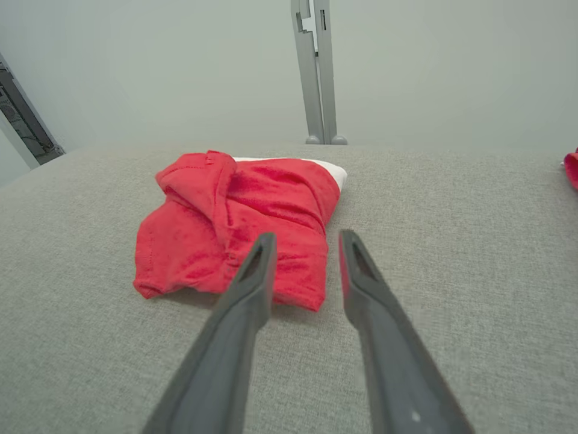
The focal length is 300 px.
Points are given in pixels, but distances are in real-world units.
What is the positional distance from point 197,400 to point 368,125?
71.4 cm

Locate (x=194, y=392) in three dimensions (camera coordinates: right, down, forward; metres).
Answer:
(-0.018, 0.034, 0.057)

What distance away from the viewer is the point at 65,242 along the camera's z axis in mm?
318

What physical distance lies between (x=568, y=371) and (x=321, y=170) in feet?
0.67

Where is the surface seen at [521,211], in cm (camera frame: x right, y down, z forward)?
(19.6, -0.5, 24.2)

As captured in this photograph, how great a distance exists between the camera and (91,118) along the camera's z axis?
3.229ft

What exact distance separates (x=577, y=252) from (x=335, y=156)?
0.815 ft

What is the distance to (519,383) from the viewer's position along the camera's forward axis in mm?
149

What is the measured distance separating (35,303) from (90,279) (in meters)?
0.05

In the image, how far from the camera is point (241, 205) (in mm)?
209

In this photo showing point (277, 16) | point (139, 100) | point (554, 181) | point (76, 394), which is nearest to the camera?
point (76, 394)

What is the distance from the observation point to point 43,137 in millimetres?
1140

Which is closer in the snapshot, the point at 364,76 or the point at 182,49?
the point at 364,76

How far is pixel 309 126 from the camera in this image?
0.75 m

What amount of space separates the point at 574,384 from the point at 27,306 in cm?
39.2

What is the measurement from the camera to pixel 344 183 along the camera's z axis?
0.31 meters

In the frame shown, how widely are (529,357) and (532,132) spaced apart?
61.1cm

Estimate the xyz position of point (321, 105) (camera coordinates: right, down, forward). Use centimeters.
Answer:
(7.6, -26.3, 70.2)

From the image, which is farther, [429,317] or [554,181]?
[554,181]

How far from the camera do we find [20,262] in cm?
30.7

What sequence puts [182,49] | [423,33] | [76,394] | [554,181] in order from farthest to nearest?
[182,49], [423,33], [554,181], [76,394]

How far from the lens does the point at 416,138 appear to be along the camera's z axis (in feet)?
2.20

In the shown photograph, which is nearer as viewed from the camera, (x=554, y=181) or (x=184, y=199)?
(x=184, y=199)
